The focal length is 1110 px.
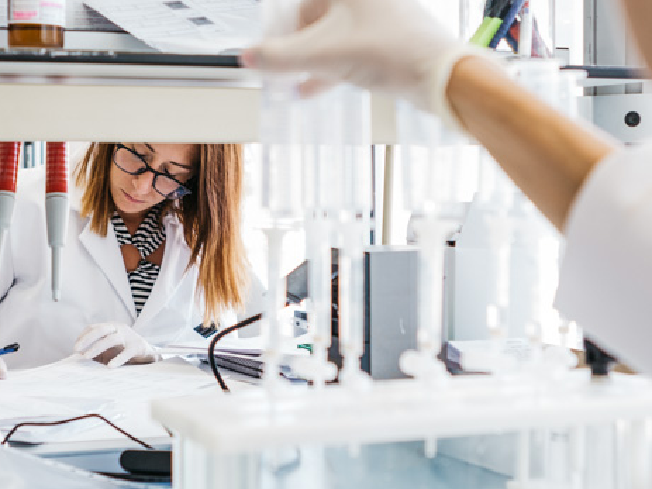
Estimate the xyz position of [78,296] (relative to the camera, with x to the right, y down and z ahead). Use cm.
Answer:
(-53, 11, 232)

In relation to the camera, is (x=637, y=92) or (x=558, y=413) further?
(x=637, y=92)

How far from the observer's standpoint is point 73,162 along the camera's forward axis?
102 inches

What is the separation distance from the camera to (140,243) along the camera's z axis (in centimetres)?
240

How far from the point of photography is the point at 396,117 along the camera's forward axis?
1.26 meters

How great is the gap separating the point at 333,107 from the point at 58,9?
0.32 metres

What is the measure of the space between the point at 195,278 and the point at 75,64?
1383 millimetres

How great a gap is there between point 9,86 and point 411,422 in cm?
55

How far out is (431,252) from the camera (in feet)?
3.50

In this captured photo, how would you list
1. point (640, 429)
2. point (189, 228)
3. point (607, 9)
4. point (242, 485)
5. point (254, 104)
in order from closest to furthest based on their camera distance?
point (242, 485) < point (640, 429) < point (254, 104) < point (607, 9) < point (189, 228)

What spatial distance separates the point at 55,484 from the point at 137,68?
0.47 m

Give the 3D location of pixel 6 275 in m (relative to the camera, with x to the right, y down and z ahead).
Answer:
(-0.69, 0.07, 2.32)

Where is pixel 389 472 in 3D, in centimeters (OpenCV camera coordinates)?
(5, 20, 100)

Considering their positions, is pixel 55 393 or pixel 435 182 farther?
pixel 55 393

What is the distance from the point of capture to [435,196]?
1104 mm

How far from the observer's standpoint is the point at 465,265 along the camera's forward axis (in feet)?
4.71

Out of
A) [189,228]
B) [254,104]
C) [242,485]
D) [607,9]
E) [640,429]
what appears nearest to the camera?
[242,485]

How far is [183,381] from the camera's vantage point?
1714 millimetres

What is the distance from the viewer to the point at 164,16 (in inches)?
49.6

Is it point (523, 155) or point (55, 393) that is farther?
point (55, 393)

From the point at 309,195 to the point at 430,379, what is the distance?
0.20 metres

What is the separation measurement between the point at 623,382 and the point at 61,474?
62 centimetres

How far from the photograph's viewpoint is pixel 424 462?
1017 mm
